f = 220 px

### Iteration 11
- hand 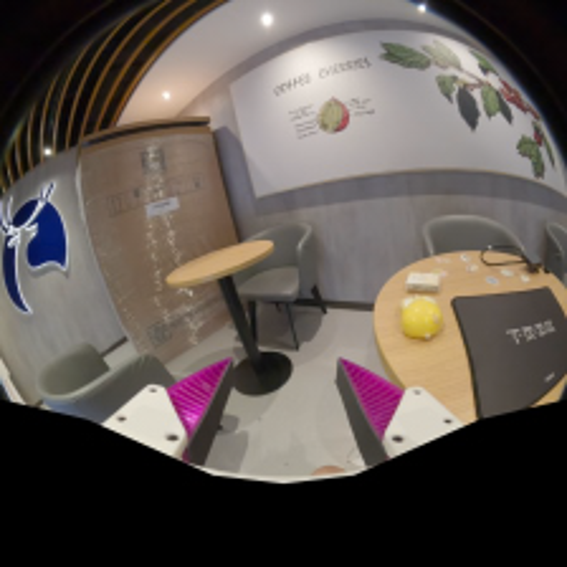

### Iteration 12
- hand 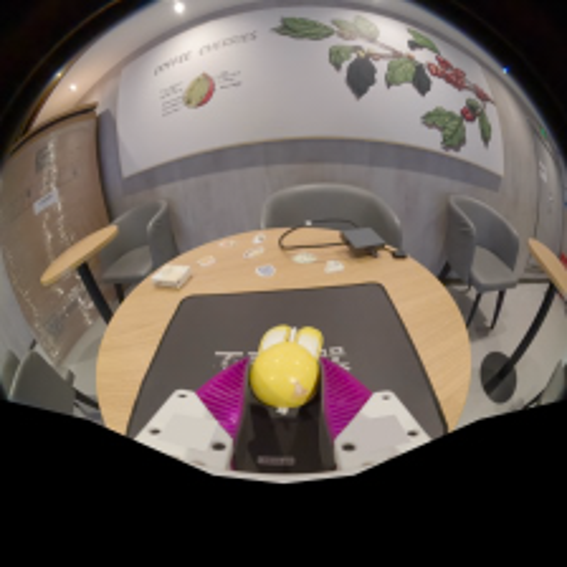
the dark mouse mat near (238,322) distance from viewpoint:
0.27 meters
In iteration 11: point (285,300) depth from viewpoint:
1.37 meters
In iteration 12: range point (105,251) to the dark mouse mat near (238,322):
1.69 meters
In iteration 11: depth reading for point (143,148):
1.18 meters
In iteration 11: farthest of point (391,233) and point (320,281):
Point (320,281)
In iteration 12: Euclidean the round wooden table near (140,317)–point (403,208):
1.48 meters
